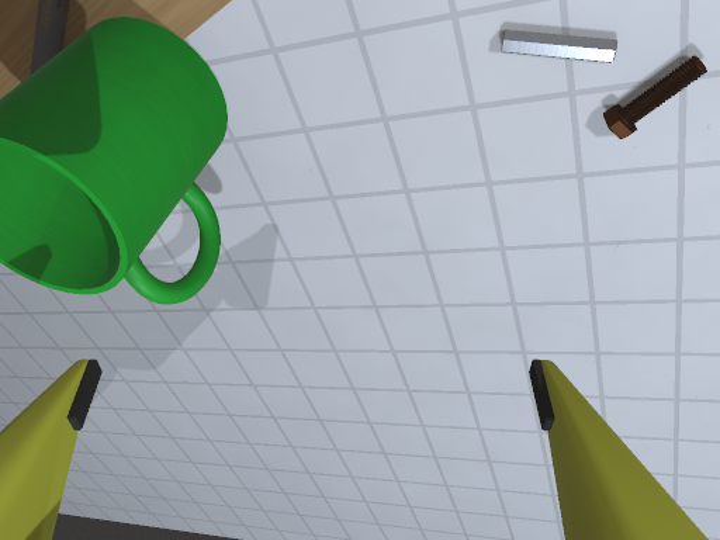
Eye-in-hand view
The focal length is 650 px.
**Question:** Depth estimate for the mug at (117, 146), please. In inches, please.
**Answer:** The depth is 9.4 inches.

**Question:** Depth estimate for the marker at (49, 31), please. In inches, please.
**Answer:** The depth is 11.2 inches.

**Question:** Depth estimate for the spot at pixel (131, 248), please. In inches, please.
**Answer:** The depth is 9.7 inches.

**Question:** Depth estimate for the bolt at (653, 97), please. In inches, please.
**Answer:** The depth is 9.4 inches.

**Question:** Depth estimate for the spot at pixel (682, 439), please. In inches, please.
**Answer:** The depth is 15.1 inches.

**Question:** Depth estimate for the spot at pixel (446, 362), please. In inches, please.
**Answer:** The depth is 15.4 inches.

